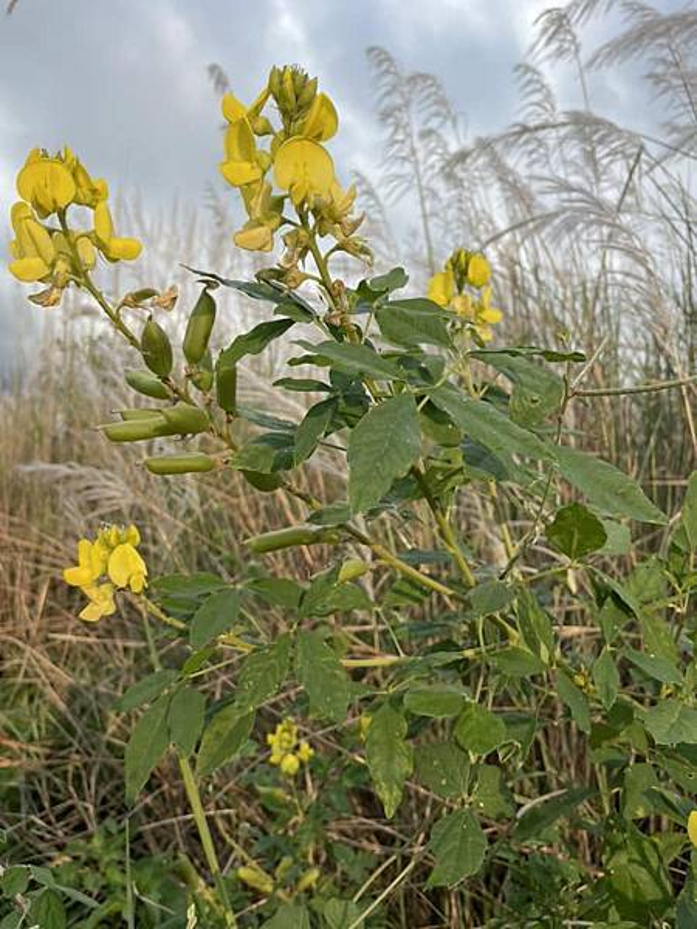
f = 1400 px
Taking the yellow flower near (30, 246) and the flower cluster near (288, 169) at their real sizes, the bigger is the flower cluster.
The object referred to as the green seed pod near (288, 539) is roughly 3.9 cm long.
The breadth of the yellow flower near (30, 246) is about 1.7 cm.
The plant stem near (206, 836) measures 0.6 cm across.
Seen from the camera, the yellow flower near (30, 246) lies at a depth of 56.9 cm.
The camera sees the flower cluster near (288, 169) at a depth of 53.9 cm.
